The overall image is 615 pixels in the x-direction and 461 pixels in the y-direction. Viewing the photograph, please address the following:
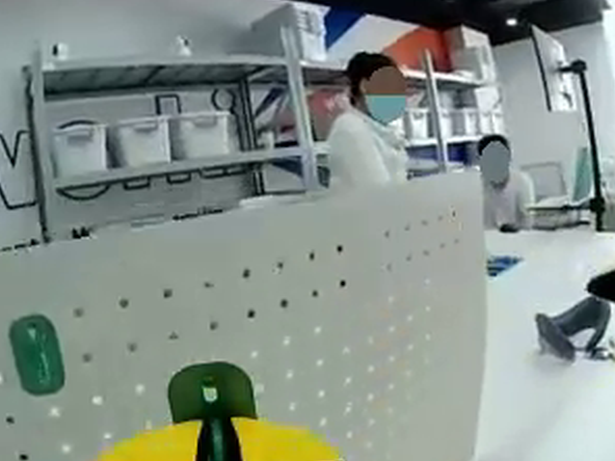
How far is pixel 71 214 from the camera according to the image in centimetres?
230.6

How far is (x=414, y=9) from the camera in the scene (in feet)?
13.734

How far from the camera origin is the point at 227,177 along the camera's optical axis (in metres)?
2.971

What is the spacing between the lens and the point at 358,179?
1585 mm

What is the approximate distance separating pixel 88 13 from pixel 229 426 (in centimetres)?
296.7

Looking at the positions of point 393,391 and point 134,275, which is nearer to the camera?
point 134,275

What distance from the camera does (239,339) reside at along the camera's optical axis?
10.41 inches

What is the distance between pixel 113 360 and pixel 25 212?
2.453 m

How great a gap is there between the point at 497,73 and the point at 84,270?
19.877 feet

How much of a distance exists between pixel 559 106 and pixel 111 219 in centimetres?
251.5

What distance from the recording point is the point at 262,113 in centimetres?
312.9

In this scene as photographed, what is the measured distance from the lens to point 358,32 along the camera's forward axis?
3.756m

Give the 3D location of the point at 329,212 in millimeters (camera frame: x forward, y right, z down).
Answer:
(305, 15, -12)

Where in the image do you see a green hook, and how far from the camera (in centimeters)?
(210, 395), 11.5 centimeters

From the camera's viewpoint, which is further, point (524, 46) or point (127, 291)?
point (524, 46)

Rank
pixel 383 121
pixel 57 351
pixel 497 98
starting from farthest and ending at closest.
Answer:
pixel 497 98
pixel 383 121
pixel 57 351

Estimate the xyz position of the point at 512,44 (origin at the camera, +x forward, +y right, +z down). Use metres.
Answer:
(5.026, 2.844, -2.355)

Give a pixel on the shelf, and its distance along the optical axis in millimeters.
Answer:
[293, 142], 2799 millimeters

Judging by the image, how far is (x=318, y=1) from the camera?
3571mm
